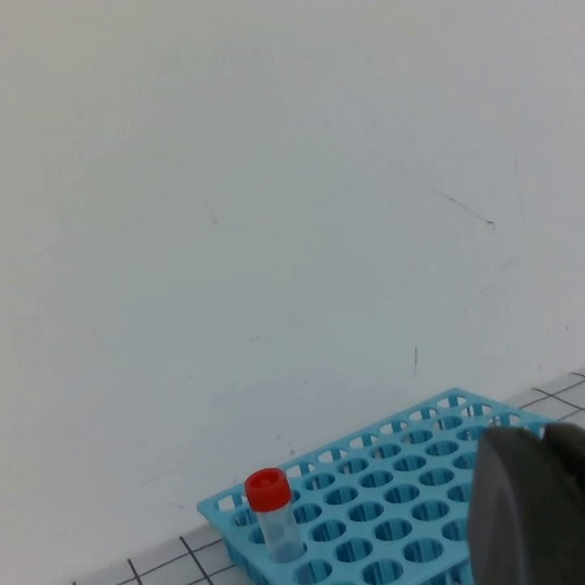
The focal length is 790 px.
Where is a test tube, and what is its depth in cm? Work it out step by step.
Position in the image: (266, 487)
Edges: (261, 470), (291, 561)
Size in pixels = √((291 − 261)² + (561 − 470)²) = 96 px
Physical size ≈ 6.4 cm
Distance = focal length × physical size / size in pixels = 790 × 6.4 / 96 = 52.7 cm
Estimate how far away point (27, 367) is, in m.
0.619
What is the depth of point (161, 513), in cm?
68.9
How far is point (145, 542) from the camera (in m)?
0.688
